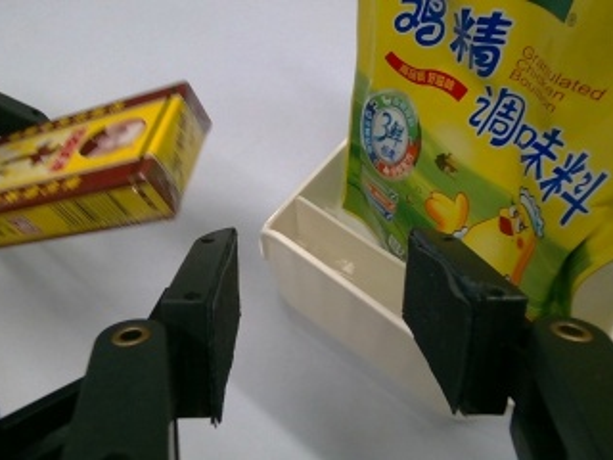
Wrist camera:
Find the distance between the spot at pixel [454, 252] and the spot at pixel [255, 284]. [centimetres] Reply in plain English. -> Straight-line distance, the spot at pixel [454, 252] to the spot at pixel [255, 284]: 18.0 cm.
Depth order question: does the spot at pixel [255, 284] come after the spot at pixel [106, 100] going away from the camera? Reply YES or NO. -> NO.
What depth would a depth sensor at the camera report for the spot at pixel [454, 252] in centimetres? Reply in plain English. -> The camera is separated from the spot at pixel [454, 252] by 8.7 cm.
In this picture, how far from the camera is the spot at pixel [295, 263] in centimetres? Reply in plain English. -> In camera coordinates, the spot at pixel [295, 263] has a depth of 17.2 cm.
